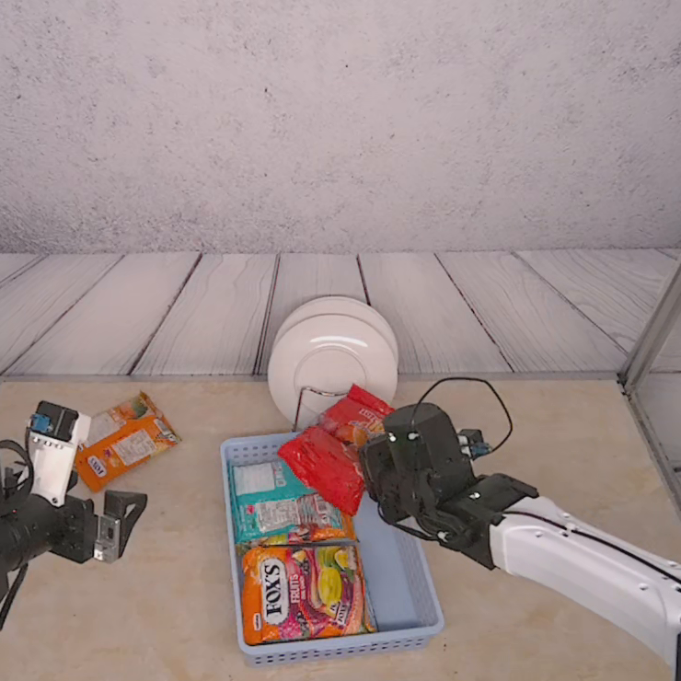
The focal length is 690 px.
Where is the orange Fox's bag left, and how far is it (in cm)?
(291, 592), 89.5 cm
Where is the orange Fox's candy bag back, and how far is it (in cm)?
(124, 434), 113.0 cm
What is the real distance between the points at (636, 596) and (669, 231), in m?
0.77
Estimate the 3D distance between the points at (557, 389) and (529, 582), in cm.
71.2
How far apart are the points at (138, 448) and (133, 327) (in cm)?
21.9
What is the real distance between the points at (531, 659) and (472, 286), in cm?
57.3
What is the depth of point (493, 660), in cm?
90.4
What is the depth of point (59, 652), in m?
0.92
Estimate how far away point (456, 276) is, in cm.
111.0
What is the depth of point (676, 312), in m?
1.13
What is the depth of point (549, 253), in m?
1.08
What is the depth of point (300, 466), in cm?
88.7
